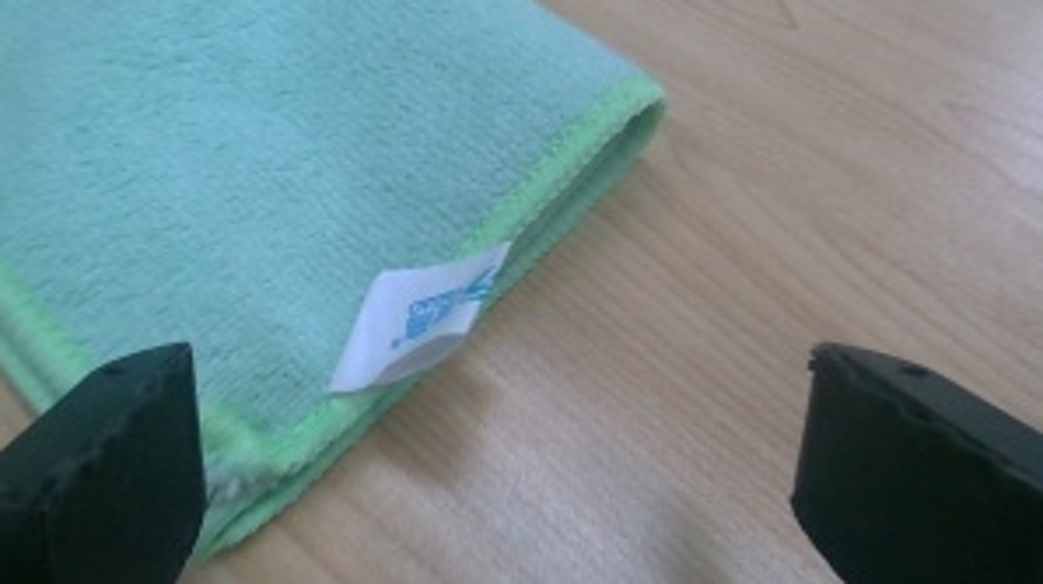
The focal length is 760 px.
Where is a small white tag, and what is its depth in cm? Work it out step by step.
Pixel: (421, 305)
Endpoints: (408, 269), (431, 364)
Size in the image = sqrt((431 - 408)^2 + (364 - 269)^2) = 98 px
Real size ≈ 1.6 cm
Depth = focal length * real size / size in the image = 760 * 1.6 / 98 = 12.4 cm
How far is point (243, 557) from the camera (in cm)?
12.5
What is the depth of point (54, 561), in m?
0.062
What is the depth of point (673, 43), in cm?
17.7
